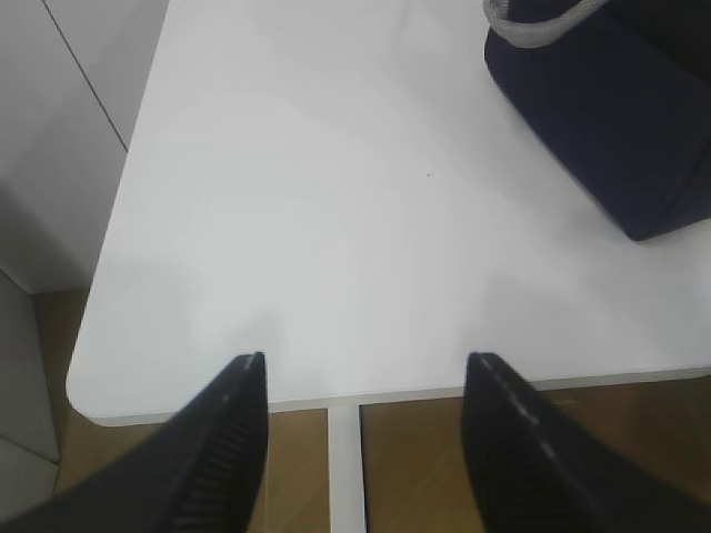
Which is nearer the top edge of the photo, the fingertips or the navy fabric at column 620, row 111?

The navy fabric at column 620, row 111.

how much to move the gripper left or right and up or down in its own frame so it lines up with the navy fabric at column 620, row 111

Right 15.9 cm, up 3.3 cm.

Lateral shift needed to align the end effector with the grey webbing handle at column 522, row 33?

Right 9.3 cm.

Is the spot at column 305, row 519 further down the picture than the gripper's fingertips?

Yes.

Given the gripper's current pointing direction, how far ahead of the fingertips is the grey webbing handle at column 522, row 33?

24.4 cm.

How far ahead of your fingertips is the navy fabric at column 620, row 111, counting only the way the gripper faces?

24.9 cm.

